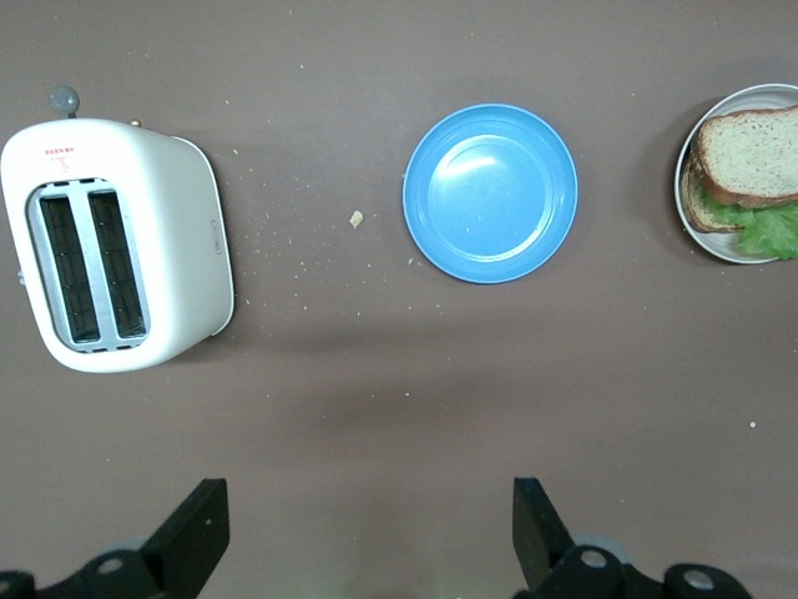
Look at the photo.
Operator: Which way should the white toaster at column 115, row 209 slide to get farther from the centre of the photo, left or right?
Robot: left
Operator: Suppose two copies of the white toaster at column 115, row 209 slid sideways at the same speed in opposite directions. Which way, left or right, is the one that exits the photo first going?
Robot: left
